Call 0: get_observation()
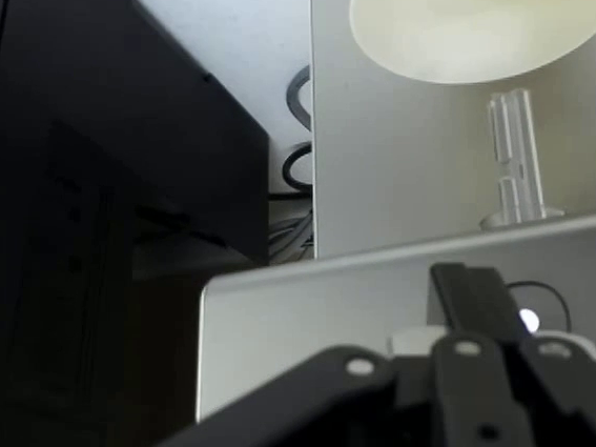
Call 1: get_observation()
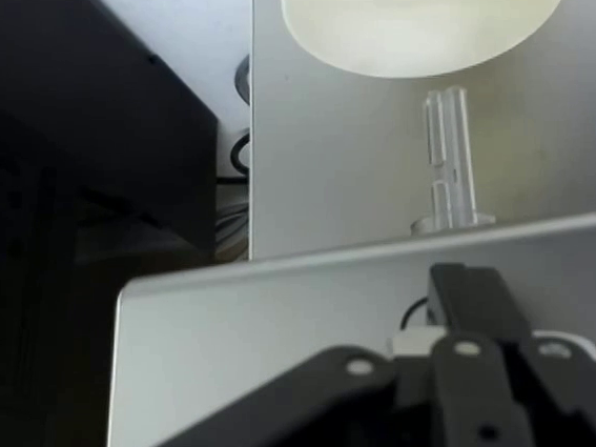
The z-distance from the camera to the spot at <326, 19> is 260 millimetres.
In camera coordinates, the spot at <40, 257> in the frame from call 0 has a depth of 363 millimetres.
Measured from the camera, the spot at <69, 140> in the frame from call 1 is 436 millimetres away.
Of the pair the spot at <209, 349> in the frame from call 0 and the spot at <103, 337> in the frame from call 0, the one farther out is the spot at <103, 337> in the frame from call 0.
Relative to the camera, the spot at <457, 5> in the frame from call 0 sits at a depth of 283 millimetres.
